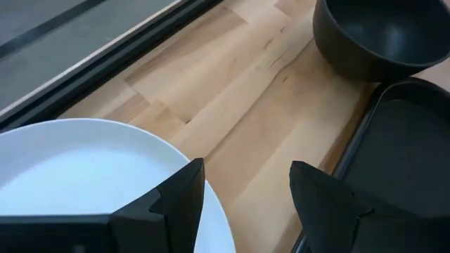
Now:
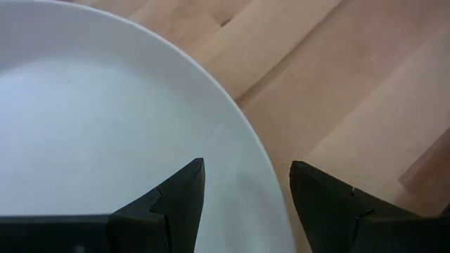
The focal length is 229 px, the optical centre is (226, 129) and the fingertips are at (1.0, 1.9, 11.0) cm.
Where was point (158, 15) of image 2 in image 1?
[147, 120]
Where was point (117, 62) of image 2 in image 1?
[118, 146]
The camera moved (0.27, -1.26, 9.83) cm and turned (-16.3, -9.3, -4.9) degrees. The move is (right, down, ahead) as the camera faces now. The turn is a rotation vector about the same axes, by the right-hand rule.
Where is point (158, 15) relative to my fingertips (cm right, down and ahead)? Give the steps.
In image 1: (147, 120)
Lens distortion: small
With the camera's turn undone = (147, 120) rotated by (16.3, 9.3, 4.9) degrees = (188, 49)
Disparity in y = 49 - 15 = 34 px
Pixels from centre = 49 - 129 = -80 px
Depth = (focal length * move down - pixels from centre * move ahead) / disparity = (229 * (-1.26) - (-80) * 9.83) / 34 = (-288.54 - (-786.4)) / 34 = 497.86 / 34 = 14.6 cm
Right of the camera = (x - centre x) * depth / focal length = (158 - 226) * 14.6 / 229 = -4.3 cm
Down from the camera = (y - centre y) * depth / focal length = (15 - 129) * 14.6 / 229 = -7.3 cm
Offset = (right, down, depth) - fingertips = (-4.3, -7.3, 14.6) - (1.0, 1.9, 11.0) = (-5.3, -9.2, 3.6) cm
Is that point where the fingertips would close? no
